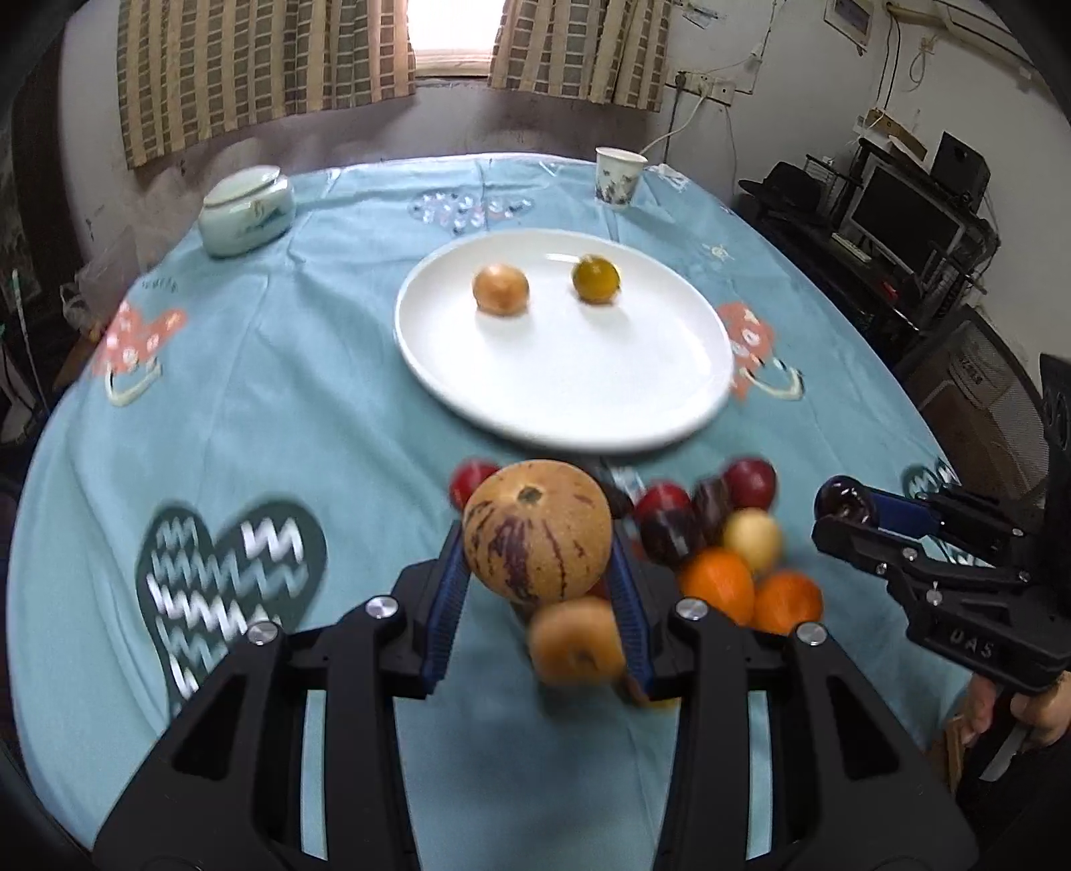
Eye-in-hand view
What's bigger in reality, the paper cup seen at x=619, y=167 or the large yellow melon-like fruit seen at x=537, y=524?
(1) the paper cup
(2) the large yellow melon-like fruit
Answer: (1)
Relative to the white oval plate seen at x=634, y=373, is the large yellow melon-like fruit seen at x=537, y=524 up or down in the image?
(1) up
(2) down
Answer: (2)
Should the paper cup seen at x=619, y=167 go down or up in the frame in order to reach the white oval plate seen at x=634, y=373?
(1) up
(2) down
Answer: (2)
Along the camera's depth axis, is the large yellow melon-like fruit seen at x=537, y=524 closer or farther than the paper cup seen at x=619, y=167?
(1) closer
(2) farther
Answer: (1)
